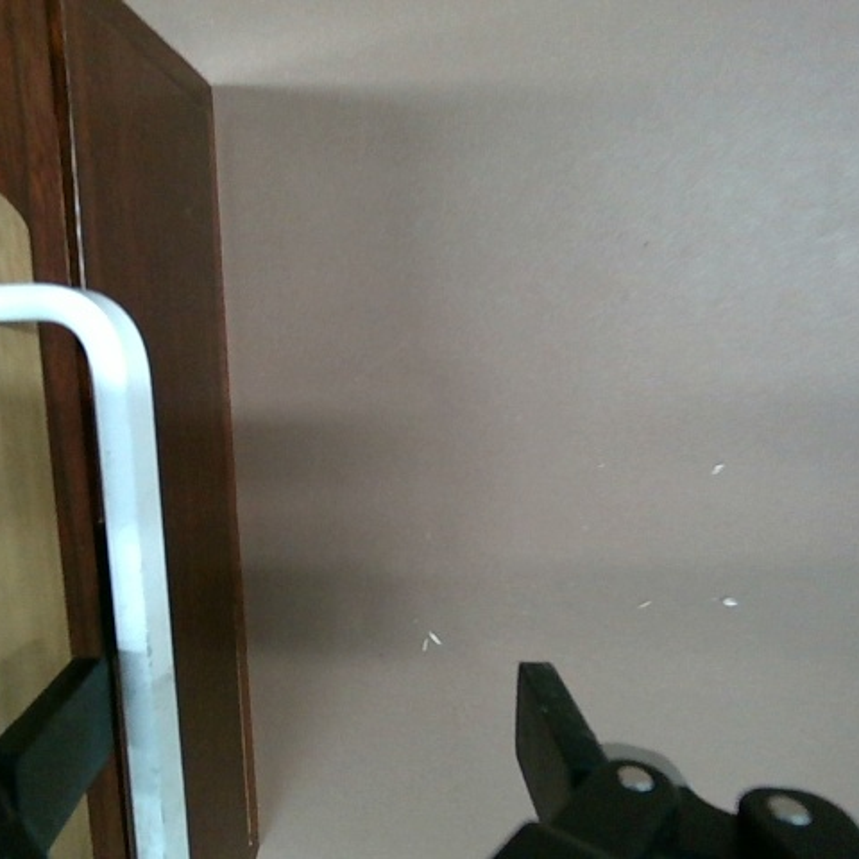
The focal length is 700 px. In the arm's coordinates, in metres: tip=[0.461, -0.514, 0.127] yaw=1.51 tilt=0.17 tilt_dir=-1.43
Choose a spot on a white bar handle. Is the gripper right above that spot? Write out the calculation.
White bar handle: at (93, 317)
Spot straight below the gripper: (385, 543)
Error right in the picture ≈ -0.037 m
Error up in the picture ≈ 0.089 m
Picture right, in the arm's axes = (cos(yaw), sin(yaw)) = (cos(1.51), sin(1.51)) = (0.061, 0.998)
Picture up, in the arm's axes = (-sin(yaw), cos(yaw)) = (-0.998, 0.061)
Move = error right * picture right + error up * picture up = -0.037 * (0.061, 0.998) + 0.089 * (-0.998, 0.061) = (-0.091, -0.031) m
Goal = tip + move = (0.461, -0.514) + (-0.091, -0.031) = (0.370, -0.545) m
Distance to move = sqrt((-0.091)^2 + (-0.031)^2) = 0.096 m
Lined up (within 0.02 m)? 0.096 >= 0.02, so no
